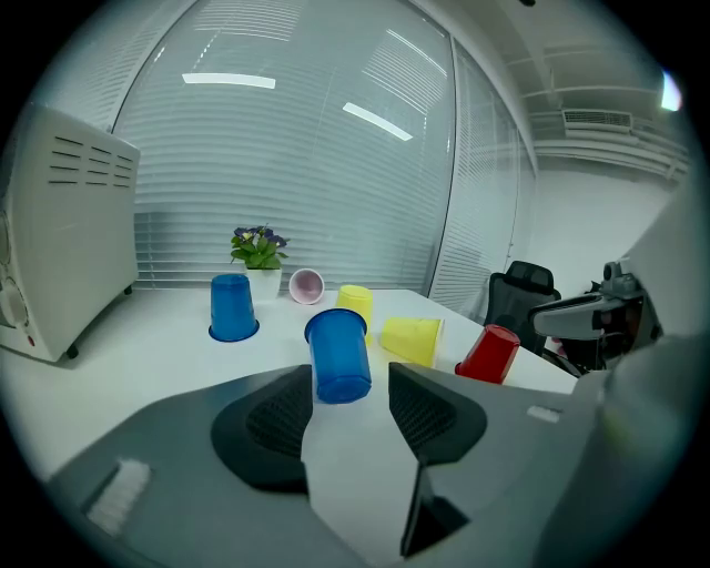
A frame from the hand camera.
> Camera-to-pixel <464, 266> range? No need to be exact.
~798 millimeters
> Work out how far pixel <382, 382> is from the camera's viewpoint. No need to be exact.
~174 millimeters
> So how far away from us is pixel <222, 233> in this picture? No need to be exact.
~306 millimeters
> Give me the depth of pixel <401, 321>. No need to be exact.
~218 millimeters
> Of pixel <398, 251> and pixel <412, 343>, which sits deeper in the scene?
Pixel <398, 251>
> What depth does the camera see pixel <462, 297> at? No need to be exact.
~899 millimeters
